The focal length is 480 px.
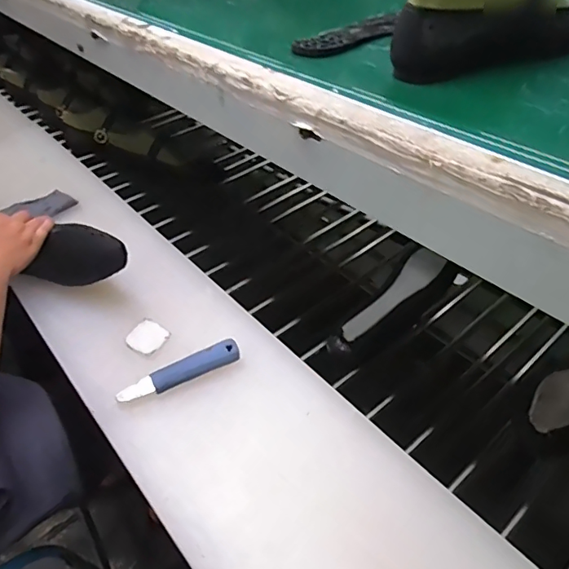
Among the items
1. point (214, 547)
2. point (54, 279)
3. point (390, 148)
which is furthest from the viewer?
point (54, 279)

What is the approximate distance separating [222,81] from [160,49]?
0.444 ft

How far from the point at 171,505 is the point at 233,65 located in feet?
1.535

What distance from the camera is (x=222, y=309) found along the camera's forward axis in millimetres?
713

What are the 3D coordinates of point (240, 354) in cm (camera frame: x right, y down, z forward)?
(-5.7, 9.1, 63.1)

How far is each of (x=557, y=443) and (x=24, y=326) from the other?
2.653 ft

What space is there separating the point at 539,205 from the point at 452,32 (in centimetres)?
24.0

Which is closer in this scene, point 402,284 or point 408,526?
point 408,526

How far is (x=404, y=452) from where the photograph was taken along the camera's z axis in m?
0.568

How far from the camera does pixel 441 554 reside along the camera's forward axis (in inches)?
19.49

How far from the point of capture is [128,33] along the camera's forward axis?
646 millimetres

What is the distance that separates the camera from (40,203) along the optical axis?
0.895 meters

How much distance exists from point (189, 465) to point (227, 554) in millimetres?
103

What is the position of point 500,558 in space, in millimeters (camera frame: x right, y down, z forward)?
(218, 276, 487)

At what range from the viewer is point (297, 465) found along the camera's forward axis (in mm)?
540

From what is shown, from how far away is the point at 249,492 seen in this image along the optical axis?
510mm

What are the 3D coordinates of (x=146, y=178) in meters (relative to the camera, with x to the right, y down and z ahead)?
(-0.298, -0.230, 1.046)

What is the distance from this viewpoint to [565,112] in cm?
43.0

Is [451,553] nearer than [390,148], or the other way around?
[390,148]

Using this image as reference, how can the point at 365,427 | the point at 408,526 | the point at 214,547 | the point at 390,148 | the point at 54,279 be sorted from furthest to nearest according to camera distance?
the point at 54,279 > the point at 365,427 > the point at 408,526 > the point at 214,547 > the point at 390,148

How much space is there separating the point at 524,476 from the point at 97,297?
0.594 meters

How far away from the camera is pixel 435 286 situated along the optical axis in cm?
69.7

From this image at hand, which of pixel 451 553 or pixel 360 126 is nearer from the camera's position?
pixel 360 126
